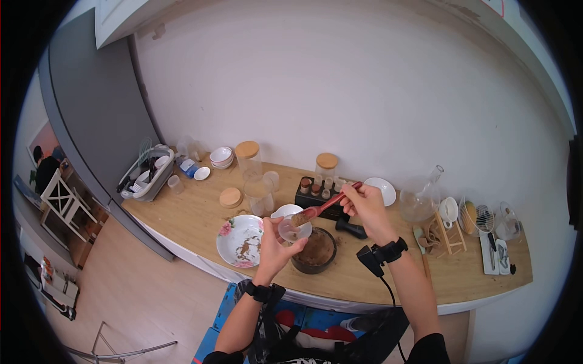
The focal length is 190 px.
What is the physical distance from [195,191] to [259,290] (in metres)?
0.608

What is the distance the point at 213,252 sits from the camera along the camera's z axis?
572 mm

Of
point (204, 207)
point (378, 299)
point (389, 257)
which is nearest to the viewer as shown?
point (389, 257)

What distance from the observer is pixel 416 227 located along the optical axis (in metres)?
0.630

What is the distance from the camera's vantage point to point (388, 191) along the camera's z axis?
71.1 cm

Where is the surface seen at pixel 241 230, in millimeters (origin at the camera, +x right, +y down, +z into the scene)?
(-200, 171, 633)

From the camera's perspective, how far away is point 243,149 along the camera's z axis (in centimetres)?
70.7

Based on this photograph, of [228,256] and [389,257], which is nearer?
[389,257]

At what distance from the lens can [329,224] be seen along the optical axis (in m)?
0.652

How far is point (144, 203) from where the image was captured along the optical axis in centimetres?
68.8

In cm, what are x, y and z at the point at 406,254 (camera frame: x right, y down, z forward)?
(19.3, 12.8, 27.4)

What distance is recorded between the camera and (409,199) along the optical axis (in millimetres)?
643

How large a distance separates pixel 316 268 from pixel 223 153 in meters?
0.660

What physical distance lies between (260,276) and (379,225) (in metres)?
0.252

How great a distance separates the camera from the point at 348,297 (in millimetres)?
498

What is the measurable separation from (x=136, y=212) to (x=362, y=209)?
96.6cm

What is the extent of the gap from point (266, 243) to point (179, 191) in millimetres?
631

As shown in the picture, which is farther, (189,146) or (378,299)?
(189,146)

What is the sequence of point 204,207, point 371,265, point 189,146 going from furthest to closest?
point 189,146
point 204,207
point 371,265

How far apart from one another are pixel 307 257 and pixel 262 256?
18.2 centimetres

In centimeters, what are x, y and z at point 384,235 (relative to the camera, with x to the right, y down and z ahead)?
(15.1, 9.2, 29.2)

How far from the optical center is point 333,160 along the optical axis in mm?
724
